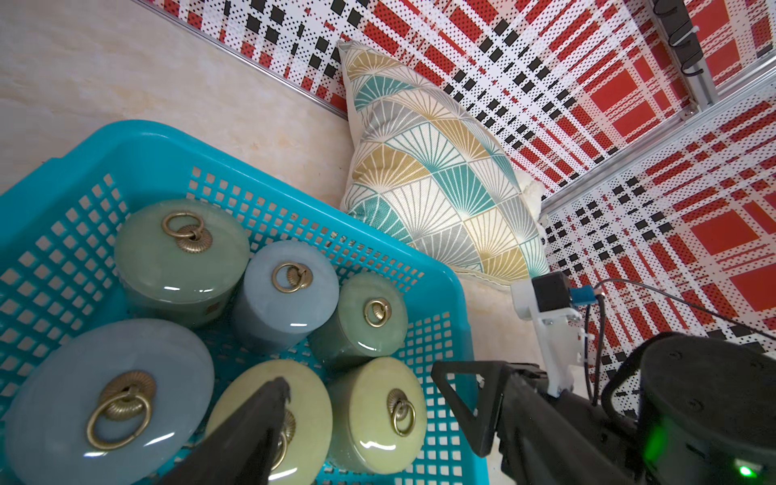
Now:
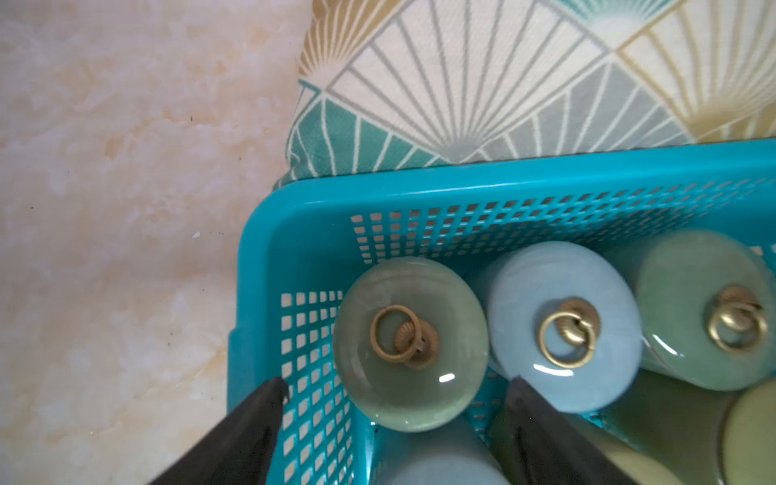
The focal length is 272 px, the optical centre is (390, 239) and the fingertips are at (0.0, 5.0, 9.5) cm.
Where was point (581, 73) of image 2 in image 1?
[454, 224]
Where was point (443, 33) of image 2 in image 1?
[421, 195]
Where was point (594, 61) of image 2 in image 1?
[457, 222]
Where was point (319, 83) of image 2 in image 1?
[376, 190]
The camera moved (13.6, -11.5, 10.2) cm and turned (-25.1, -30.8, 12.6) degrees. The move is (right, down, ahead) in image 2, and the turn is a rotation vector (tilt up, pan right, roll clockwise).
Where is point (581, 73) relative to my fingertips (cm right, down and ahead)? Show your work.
Same point in image 1: (454, 224)
Lens distortion: small
Corrected for the turn = (454, 224) rotated by (25.1, 30.8, -12.6) degrees = (662, 10)
Disparity in x = 662 − 581 = 81 px
Pixels from centre = 662 − 390 = 272 px
Depth = (focal length × move right − pixels from centre × move ahead) / disparity = (272 × 13.6 − 272 × 10.2) / 81 = (3699.2 − 2774.4) / 81 = 924.8 / 81 = 11.4 cm
Right of the camera ≈ 8.0 cm
Down from the camera ≈ -6.5 cm
Offset = (right, down, depth) − fingertips = (8.0, -6.5, 11.4) − (0.0, 5.0, 9.5) = (8.0, -11.5, 1.9) cm
Between the fingers? no
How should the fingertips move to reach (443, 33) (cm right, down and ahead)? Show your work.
Same point in image 1: (421, 195)
Lens distortion: small
Corrected for the turn = (421, 195) rotated by (25.1, 30.8, -12.6) degrees = (594, -15)
Disparity in x = 594 − 443 = 151 px
Pixels from centre = 594 − 390 = 204 px
Depth = (focal length × move right − pixels from centre × move ahead) / disparity = (272 × 13.6 − 204 × 10.2) / 151 = (3699.2 − 2080.8) / 151 = 1618.4 / 151 = 10.7 cm
Right of the camera ≈ 2.1 cm
Down from the camera ≈ -7.6 cm
Offset = (right, down, depth) − fingertips = (2.1, -7.6, 10.7) − (0.0, 5.0, 9.5) = (2.1, -12.6, 1.2) cm
Between the fingers? no
